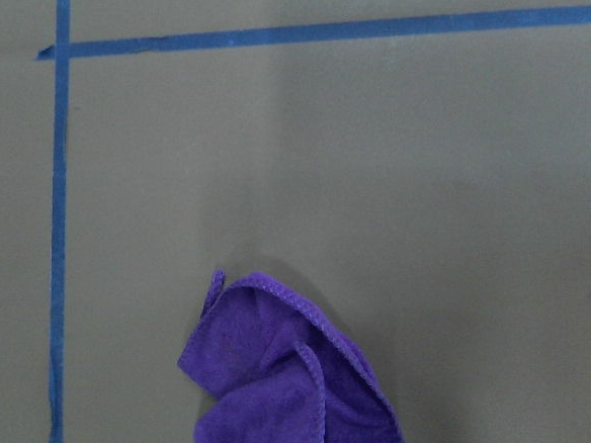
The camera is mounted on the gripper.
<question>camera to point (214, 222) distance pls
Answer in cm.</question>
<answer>Estimated at 28.3cm.</answer>
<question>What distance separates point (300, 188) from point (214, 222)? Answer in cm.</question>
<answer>Straight line: 5.6cm.</answer>
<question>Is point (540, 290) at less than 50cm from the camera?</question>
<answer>yep</answer>
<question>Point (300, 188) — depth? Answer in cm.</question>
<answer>It's 27.4cm away.</answer>
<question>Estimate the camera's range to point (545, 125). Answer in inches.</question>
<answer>Roughly 9.8in from the viewpoint.</answer>
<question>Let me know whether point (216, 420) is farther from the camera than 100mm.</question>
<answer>yep</answer>
